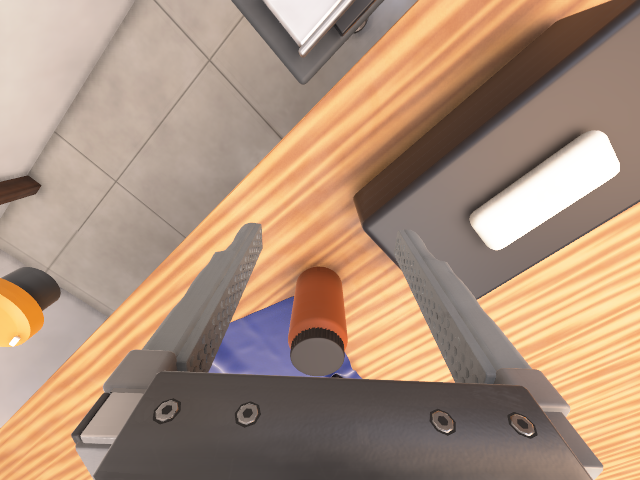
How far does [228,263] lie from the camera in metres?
0.120

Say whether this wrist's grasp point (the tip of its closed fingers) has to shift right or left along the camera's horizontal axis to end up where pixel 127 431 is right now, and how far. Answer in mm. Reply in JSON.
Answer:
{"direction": "left", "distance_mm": 39}

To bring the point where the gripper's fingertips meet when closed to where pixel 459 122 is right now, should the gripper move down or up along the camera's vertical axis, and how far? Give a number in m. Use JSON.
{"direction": "up", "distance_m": 0.108}

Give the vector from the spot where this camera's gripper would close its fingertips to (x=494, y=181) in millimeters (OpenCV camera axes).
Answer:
(141, -48, 63)

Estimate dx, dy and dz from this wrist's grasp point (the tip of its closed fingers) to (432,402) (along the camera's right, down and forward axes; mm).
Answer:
(17, 34, -112)

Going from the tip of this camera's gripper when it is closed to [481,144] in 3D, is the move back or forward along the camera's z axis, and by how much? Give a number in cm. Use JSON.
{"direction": "forward", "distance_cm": 5.1}

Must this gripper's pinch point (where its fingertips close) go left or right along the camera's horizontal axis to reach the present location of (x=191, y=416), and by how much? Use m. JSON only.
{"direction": "left", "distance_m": 0.029}

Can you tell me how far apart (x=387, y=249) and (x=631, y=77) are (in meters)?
0.213

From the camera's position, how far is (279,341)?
0.447 metres

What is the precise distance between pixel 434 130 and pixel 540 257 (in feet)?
0.530

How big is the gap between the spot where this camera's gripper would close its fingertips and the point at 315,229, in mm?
194

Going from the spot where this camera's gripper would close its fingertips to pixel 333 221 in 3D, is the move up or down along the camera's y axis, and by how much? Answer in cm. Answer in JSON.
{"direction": "up", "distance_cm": 2.3}

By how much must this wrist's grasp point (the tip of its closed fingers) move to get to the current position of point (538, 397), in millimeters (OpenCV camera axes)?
(48, 39, -101)

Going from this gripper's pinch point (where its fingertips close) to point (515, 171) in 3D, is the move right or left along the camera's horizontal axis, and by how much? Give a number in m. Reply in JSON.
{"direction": "right", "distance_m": 0.156}

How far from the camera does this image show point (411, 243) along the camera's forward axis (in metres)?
0.147

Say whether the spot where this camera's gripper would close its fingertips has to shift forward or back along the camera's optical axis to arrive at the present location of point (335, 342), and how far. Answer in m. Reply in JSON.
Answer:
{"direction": "forward", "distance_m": 0.105}

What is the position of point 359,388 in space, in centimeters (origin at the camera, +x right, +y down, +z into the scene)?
(0.8, 3.1, 5.8)

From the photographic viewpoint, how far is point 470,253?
261mm

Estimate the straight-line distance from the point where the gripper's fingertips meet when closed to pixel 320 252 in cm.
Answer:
20.9

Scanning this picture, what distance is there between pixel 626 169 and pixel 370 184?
0.214m
